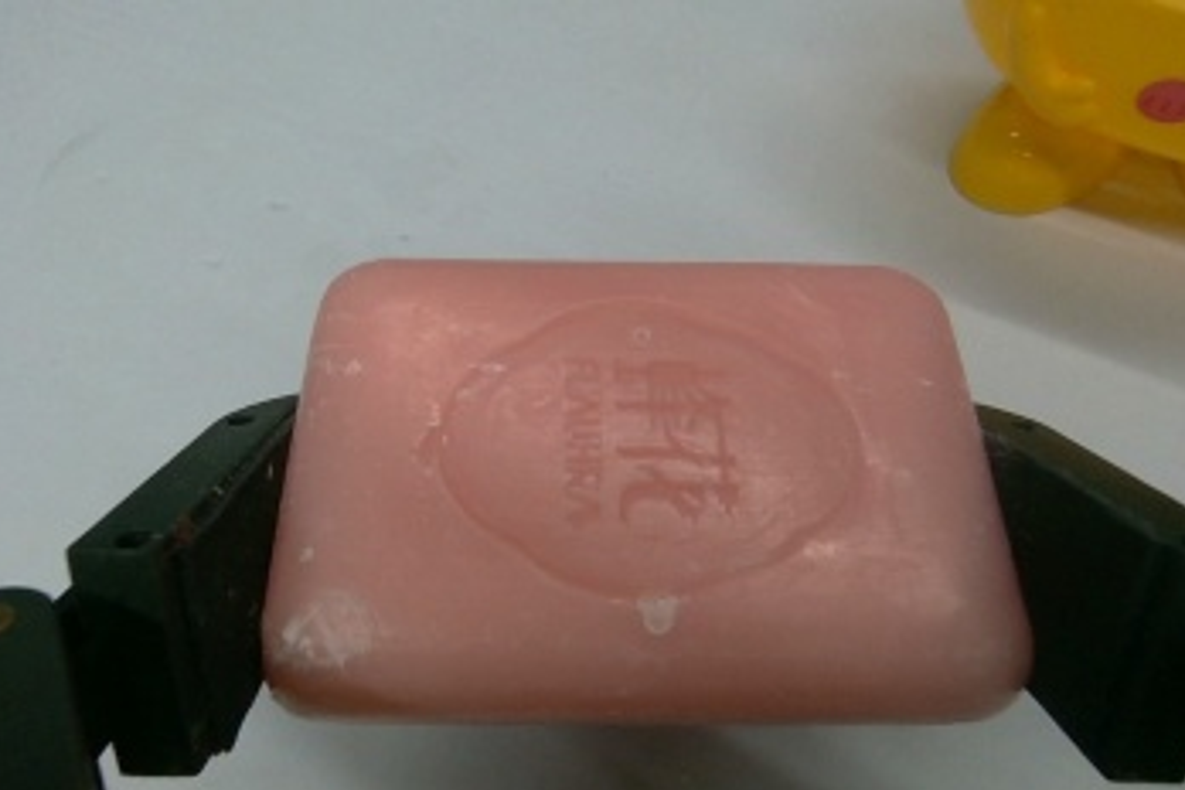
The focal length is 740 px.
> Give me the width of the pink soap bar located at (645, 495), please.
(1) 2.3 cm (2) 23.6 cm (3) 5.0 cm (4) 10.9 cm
3
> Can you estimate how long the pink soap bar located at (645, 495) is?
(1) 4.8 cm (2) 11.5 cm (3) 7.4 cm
3
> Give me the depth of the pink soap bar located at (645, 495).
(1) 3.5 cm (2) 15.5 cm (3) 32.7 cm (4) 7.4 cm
4
